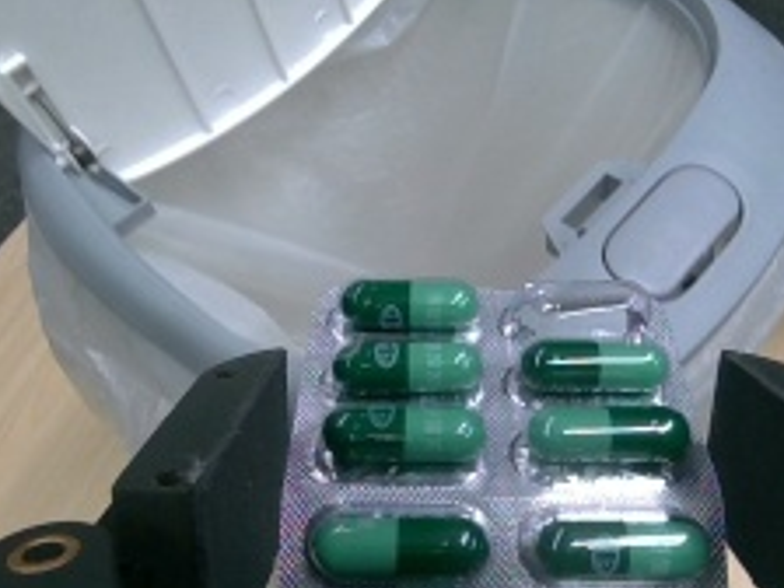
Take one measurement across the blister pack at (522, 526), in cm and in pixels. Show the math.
True span: about 5.3 cm
Endpoints: (281, 526), (722, 526)
Apparent span = 722 - 281 = 441 px
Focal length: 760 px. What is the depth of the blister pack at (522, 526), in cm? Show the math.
Depth = focal length * true span / apparent span = 760 * 5.3 / 441 = 9.1 cm
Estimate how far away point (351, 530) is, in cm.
8.4
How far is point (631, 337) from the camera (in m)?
0.10
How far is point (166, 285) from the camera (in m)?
0.18
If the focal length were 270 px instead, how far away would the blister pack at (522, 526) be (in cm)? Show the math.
Depth = focal length * true span / apparent span = 270 * 5.3 / 441 = 3.2 cm
